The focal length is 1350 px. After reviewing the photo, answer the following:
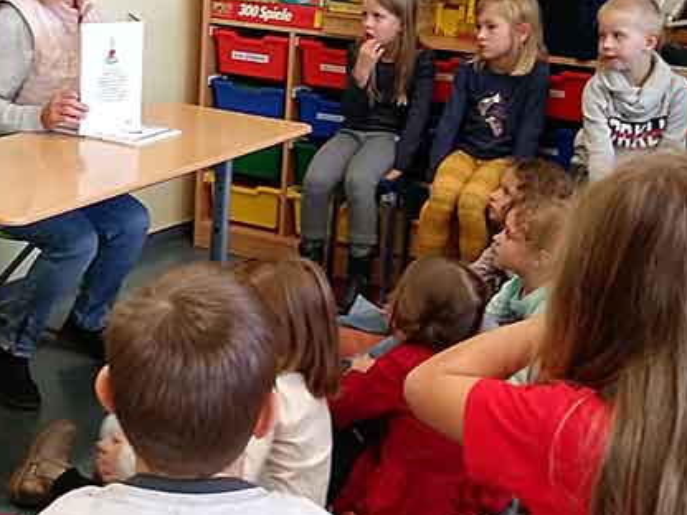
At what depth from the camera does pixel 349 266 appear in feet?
15.6

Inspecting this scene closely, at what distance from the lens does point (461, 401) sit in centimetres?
149

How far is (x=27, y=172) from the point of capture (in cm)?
314

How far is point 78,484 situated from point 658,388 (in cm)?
162

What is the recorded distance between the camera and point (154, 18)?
16.4ft

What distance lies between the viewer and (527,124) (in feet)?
14.7

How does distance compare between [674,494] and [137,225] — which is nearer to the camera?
[674,494]

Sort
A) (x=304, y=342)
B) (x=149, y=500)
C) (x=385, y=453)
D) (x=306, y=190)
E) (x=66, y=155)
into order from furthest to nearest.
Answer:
(x=306, y=190) → (x=66, y=155) → (x=385, y=453) → (x=304, y=342) → (x=149, y=500)

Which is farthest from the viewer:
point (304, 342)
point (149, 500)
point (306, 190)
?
point (306, 190)

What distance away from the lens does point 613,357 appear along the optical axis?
139cm

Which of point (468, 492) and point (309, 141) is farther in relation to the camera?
point (309, 141)

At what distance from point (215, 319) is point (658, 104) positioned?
315 cm

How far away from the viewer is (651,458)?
4.33ft

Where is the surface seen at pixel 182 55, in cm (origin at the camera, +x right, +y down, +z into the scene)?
(-62, -77, 518)

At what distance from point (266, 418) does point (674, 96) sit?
3.12 m

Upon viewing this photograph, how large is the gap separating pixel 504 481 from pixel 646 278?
26cm

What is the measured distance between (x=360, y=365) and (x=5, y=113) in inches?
53.1

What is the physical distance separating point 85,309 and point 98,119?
62 cm

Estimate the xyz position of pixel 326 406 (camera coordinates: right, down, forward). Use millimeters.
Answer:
(-30, 260, 2347)

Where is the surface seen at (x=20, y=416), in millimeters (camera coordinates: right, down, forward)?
(-857, 423, 3526)

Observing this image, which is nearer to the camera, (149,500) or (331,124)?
(149,500)

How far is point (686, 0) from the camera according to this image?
184 inches

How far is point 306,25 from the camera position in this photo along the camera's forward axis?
4.98 m
